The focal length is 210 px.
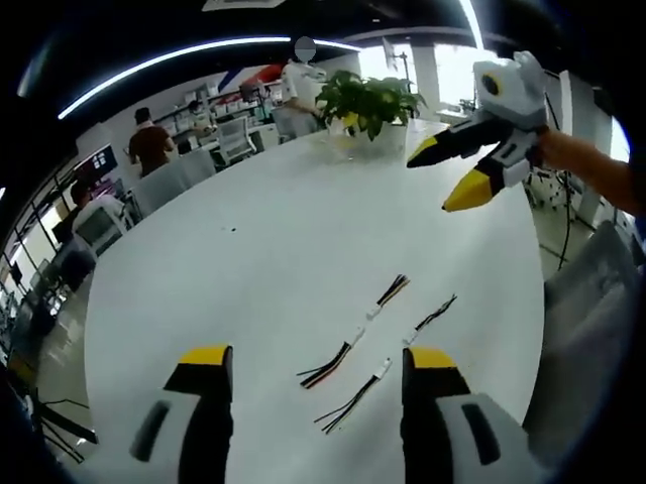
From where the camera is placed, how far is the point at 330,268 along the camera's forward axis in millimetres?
308

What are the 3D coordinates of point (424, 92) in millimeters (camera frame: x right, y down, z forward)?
(2342, -3596, 3349)

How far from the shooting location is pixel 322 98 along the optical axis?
61.7cm

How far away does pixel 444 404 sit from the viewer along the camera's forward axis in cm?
5.3

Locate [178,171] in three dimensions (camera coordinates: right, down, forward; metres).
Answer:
(-0.738, -0.411, 0.861)

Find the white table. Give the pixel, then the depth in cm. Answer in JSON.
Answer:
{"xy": [303, 221], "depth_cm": 41.8}

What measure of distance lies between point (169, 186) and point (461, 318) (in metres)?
1.22

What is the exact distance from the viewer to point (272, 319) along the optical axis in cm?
25.6

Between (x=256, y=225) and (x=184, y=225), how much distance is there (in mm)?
273

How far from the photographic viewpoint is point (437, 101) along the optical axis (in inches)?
129.13

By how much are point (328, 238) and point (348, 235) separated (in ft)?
0.12

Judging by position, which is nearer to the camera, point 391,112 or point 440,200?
point 440,200

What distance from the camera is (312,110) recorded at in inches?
48.01

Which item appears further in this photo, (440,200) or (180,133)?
(180,133)

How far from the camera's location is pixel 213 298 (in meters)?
0.29

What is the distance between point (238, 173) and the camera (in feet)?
2.60

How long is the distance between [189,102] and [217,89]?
0.93 meters

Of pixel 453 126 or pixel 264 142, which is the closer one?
pixel 453 126
